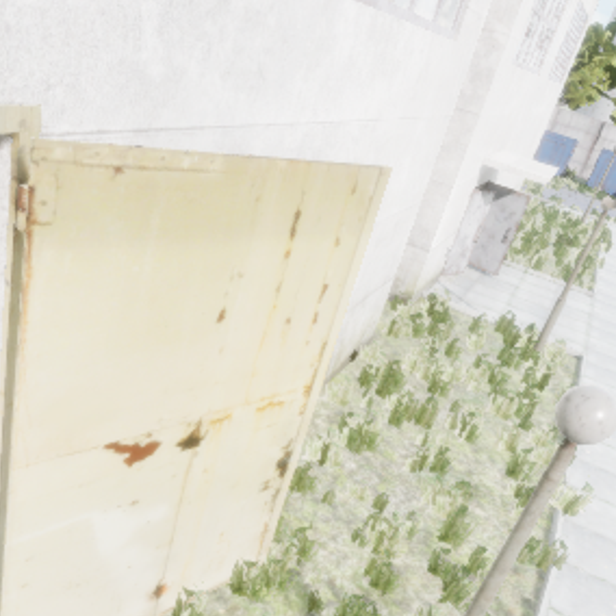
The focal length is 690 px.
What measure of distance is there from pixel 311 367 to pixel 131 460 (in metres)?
1.70

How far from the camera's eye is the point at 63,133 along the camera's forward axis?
11.4 ft

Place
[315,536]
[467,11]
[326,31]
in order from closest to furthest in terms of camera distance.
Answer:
[326,31] → [315,536] → [467,11]

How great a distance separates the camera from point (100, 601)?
4.84m

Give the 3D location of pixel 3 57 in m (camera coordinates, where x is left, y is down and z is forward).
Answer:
(1.25, -0.99, 3.01)

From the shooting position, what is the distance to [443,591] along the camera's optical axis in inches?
274

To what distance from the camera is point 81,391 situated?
3.90m

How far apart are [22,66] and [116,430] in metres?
2.09

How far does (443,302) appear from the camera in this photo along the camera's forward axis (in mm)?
15266

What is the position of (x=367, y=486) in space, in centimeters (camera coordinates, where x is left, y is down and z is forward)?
(-70, 217, 805)

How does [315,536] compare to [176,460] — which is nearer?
[176,460]

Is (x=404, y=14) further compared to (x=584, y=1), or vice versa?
(x=584, y=1)

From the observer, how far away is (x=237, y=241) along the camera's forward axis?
4.34 meters

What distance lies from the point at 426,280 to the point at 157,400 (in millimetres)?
12341

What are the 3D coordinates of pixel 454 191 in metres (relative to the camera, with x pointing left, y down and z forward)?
(-2.93, -2.20, 14.81)

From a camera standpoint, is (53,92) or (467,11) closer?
(53,92)

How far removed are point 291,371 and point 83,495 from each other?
185 centimetres

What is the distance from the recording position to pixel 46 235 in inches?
132

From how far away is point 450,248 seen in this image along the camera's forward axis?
1761cm

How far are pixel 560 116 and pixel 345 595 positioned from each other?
5083 centimetres

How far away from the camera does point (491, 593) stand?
13.4 feet

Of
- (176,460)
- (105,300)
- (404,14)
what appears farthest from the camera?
(404,14)

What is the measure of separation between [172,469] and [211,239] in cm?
171
